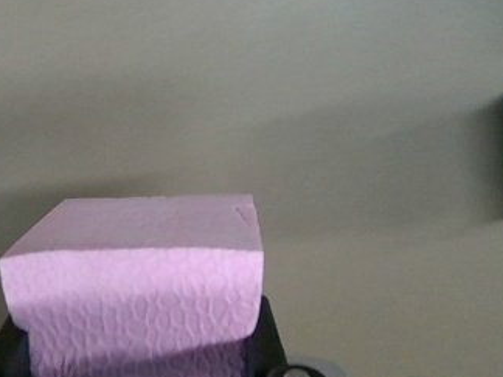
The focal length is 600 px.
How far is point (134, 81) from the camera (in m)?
0.30
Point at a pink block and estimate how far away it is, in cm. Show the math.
Position in the image: (135, 292)
Opposite edges: (30, 335), (247, 335)
Size in the image = 247 - 30 = 217 px
True size ~ 5.0 cm
Distance from the camera = focal length * true size / size in the image = 600 * 5.0 / 217 = 13.8 cm
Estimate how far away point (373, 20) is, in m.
0.30
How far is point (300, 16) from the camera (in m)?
0.30
